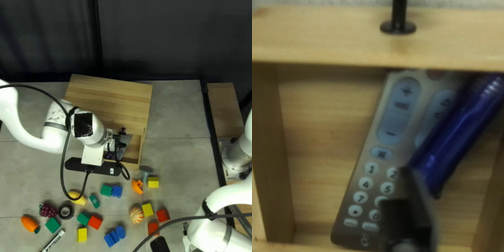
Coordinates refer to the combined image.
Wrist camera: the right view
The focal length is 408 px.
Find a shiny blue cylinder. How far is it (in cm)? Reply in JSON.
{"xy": [469, 129], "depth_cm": 21.0}
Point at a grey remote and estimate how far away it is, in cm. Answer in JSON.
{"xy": [374, 168], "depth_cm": 24.9}
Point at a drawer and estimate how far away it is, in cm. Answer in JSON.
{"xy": [401, 43], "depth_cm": 18.0}
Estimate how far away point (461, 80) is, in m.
0.210
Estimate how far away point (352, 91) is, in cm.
25.0
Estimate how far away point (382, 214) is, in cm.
13.7
